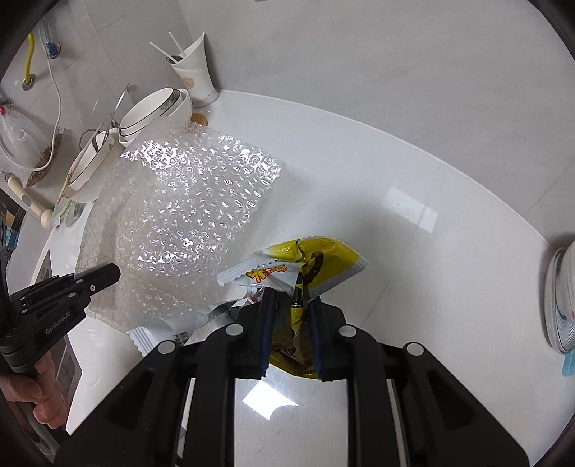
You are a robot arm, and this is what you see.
Operator: Find the depth of pixel <423, 210>.
Robot: Somewhere near 0.268 meters.
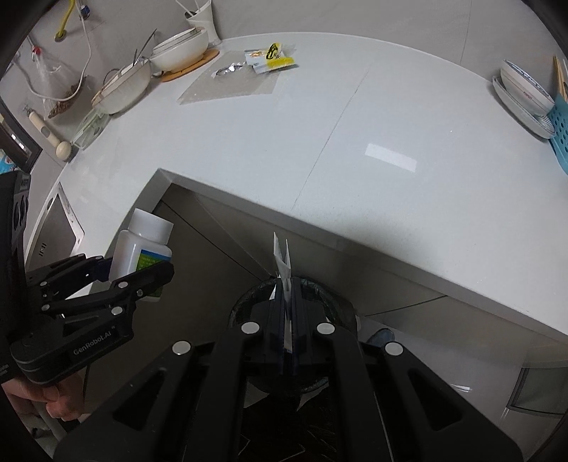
Operator: Find the depth of pixel <261, 312>.
Robot: Somewhere near 0.091 meters.
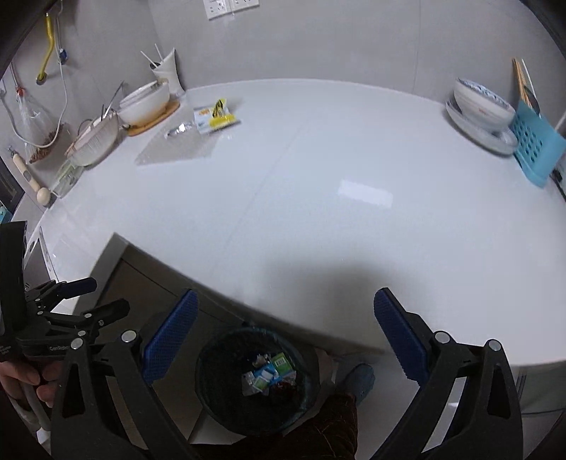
Operator: Find the depth of pixel <376, 263>.
Robot: Somewhere near 0.190 meters.
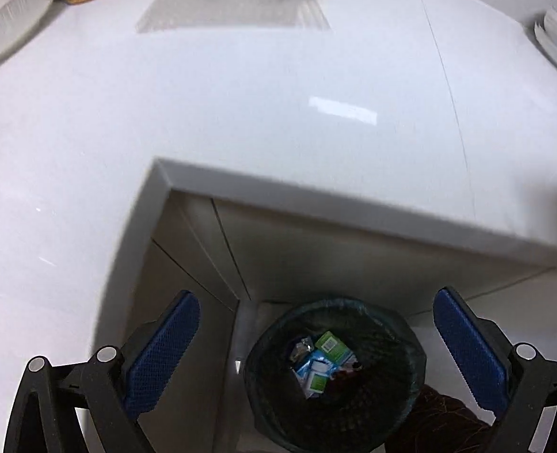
Operator: Find the depth of pixel <427, 317>.
Robot: Somewhere near 0.619 meters.
